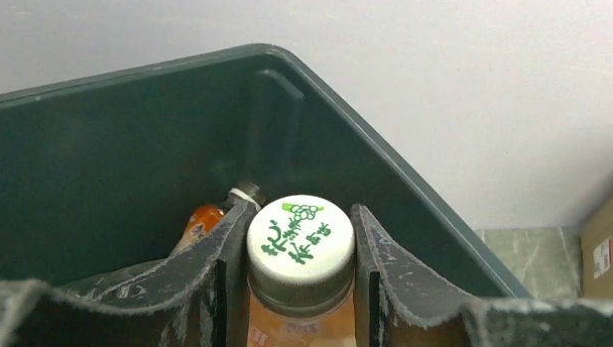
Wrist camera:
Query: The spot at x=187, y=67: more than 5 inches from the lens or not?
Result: Yes
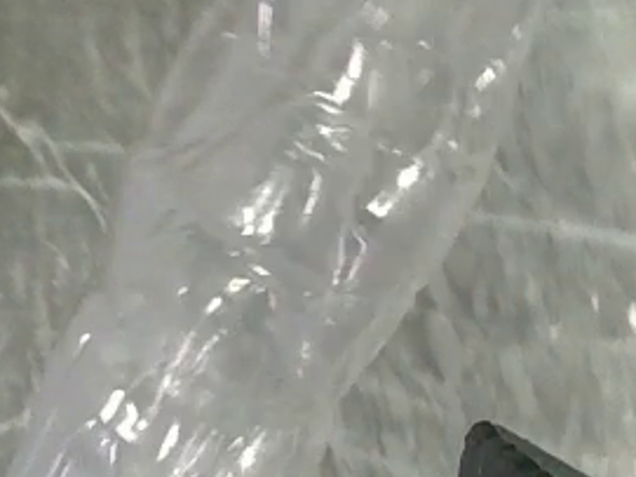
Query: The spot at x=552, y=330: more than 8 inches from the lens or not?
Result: Yes
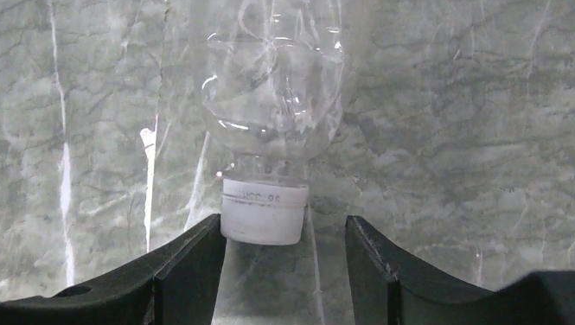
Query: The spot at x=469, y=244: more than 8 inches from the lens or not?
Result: No
